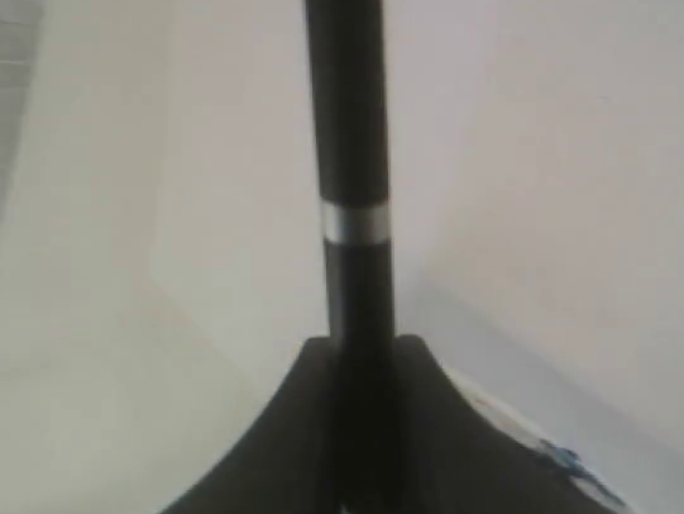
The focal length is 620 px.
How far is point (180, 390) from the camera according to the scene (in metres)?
0.407

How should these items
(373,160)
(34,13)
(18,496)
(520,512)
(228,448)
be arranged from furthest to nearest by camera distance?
(18,496) > (34,13) > (228,448) > (373,160) > (520,512)

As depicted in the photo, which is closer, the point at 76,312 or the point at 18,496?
the point at 76,312

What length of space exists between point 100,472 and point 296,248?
0.336m

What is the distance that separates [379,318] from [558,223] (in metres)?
0.124

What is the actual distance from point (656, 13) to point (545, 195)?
0.203 ft

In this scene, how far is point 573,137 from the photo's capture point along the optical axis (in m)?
0.191

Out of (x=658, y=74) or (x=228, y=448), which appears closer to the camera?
(x=658, y=74)

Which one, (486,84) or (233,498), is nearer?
(233,498)

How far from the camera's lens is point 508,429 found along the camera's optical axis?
0.219m

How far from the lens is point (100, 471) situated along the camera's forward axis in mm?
525

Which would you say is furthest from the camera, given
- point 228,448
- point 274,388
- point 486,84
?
point 228,448

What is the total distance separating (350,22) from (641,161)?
0.429ft

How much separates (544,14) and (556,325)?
0.100 meters

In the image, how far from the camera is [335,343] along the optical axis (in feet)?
0.332

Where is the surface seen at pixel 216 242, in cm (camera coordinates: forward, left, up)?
(34.6, 6.9, 0.8)

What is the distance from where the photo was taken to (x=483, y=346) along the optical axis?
0.765 feet

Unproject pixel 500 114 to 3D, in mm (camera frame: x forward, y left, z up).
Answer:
(207, -53, 48)

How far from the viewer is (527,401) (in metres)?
0.224

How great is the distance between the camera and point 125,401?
470 mm

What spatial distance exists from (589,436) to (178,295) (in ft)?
0.844

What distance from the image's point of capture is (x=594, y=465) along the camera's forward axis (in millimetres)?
211

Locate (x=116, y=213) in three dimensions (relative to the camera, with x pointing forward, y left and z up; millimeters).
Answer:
(426, 152, 30)
